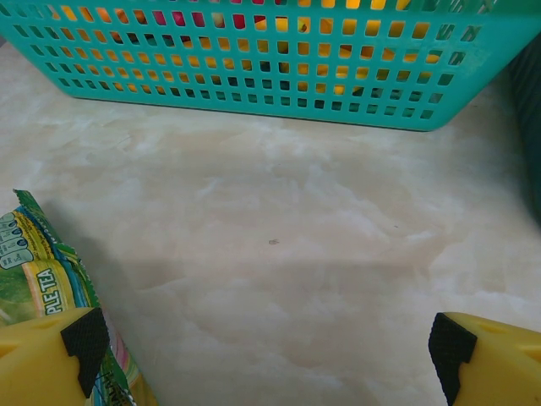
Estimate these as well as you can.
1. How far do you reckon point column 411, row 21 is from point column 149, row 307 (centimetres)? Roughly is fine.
18 cm
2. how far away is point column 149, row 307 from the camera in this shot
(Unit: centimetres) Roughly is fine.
15 cm
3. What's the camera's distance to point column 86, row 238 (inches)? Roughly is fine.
7 in
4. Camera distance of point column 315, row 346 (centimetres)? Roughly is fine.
14 cm
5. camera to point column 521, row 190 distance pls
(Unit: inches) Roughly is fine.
7 in
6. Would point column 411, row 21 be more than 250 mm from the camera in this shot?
no
